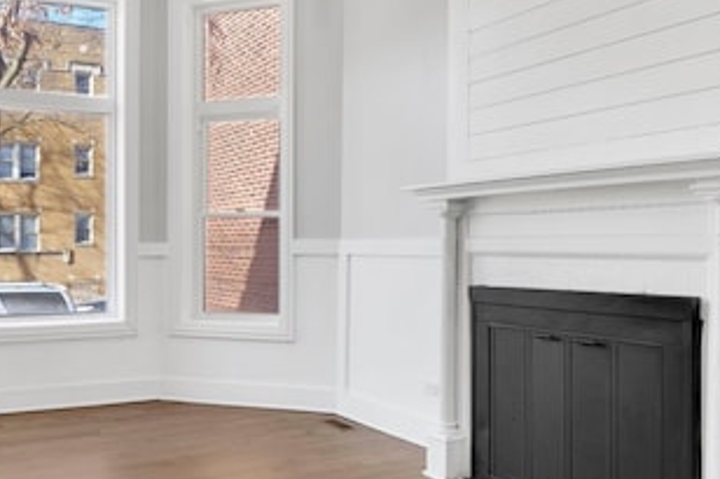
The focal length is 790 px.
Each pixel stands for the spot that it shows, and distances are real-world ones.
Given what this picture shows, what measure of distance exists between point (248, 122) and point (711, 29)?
2.81 meters

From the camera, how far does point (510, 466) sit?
3070mm

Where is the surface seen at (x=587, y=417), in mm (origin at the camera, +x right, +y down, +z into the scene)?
(753, 599, 2761)

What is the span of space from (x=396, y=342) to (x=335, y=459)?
72 cm

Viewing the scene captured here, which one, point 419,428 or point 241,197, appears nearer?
point 419,428

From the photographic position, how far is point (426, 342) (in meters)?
3.80

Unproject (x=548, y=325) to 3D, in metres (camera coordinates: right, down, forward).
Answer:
(0.66, 0.31, 2.94)

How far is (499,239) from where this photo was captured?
3.19 m

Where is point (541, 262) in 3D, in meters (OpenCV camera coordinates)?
(0.65, 0.09, 3.01)

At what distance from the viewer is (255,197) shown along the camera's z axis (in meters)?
4.71

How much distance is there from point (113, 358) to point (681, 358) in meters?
3.25

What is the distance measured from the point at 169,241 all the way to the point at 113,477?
187 centimetres

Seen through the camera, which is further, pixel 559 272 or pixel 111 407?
pixel 111 407

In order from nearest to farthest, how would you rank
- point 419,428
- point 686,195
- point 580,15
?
point 686,195, point 580,15, point 419,428

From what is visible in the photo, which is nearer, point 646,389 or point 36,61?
point 646,389

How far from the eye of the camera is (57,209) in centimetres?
451

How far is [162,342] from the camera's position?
4743 mm

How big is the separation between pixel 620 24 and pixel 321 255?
7.18 ft

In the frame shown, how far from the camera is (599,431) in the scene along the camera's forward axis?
2718mm

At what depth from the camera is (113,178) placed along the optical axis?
468 cm

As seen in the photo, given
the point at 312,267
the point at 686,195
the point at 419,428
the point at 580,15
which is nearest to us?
the point at 686,195

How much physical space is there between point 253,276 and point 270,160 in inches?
27.8

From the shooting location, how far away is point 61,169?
453cm
